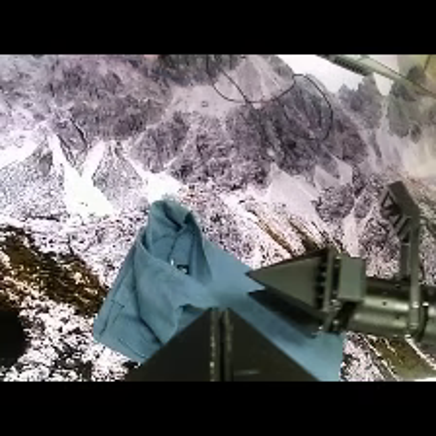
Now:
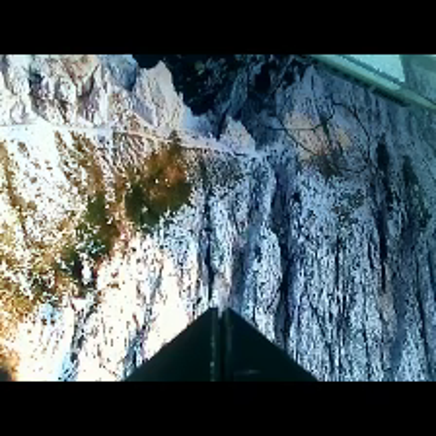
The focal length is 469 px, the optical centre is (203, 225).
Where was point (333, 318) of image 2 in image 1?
hidden
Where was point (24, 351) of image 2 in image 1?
out of view
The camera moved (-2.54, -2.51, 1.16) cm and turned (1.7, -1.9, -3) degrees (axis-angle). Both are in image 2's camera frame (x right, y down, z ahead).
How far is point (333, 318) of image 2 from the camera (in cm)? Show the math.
Match in image 1: hidden, so can't triangulate
Depth by eye ≈ 62.2 cm
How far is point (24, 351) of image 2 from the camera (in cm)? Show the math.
Match in image 1: out of view, so can't triangulate
Depth by eye ≈ 44.1 cm
